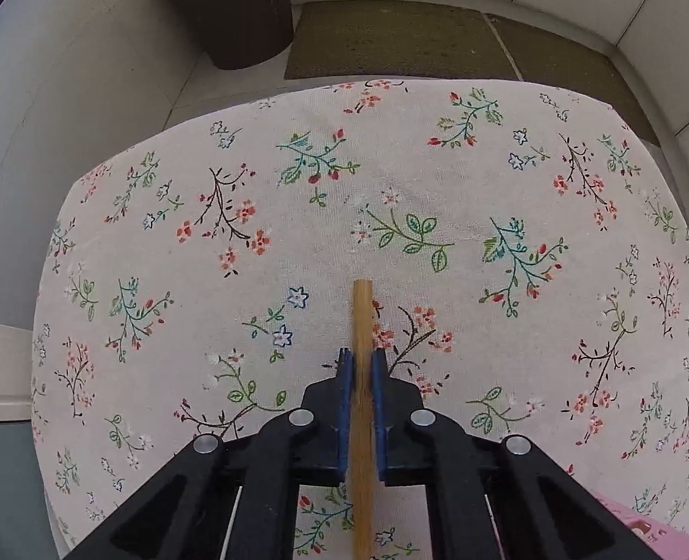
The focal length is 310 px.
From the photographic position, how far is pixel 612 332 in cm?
11.7

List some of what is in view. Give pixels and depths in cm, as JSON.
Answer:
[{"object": "floral tablecloth", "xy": [464, 197], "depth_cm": 13.0}]

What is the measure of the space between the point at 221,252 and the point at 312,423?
0.094 metres

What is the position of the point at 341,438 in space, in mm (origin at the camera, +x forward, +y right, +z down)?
(71, -1, 40)

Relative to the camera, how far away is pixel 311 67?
1.648ft

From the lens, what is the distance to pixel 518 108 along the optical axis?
0.135m

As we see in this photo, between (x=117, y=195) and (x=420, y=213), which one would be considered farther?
(x=117, y=195)

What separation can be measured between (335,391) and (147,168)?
0.169m

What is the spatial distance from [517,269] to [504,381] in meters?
0.051

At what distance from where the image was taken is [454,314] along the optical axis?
4.86 inches

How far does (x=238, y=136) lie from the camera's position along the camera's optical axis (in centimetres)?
14.7

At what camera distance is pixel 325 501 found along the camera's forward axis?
0.111 m

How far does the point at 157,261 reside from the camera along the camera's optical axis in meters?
0.139

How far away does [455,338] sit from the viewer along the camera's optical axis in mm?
122

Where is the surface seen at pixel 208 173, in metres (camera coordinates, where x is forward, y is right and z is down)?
(0.145, -0.073, -0.056)

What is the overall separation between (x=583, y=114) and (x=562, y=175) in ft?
0.215
